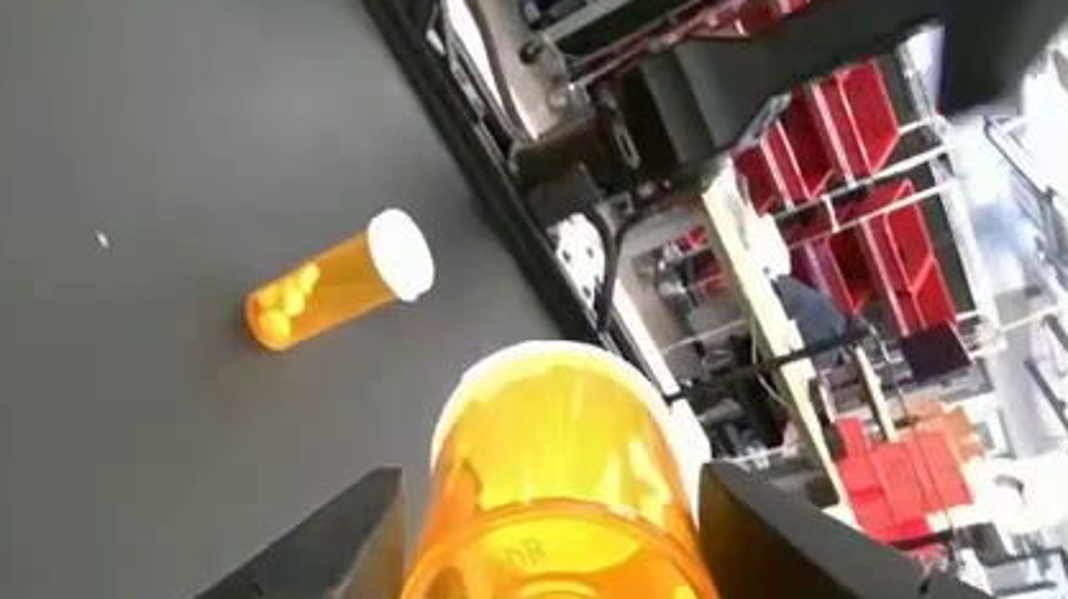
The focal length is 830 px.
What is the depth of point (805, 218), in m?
4.228
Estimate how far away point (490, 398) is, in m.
0.118
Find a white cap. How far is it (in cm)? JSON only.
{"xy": [398, 247], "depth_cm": 26.1}
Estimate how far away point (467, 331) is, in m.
0.427
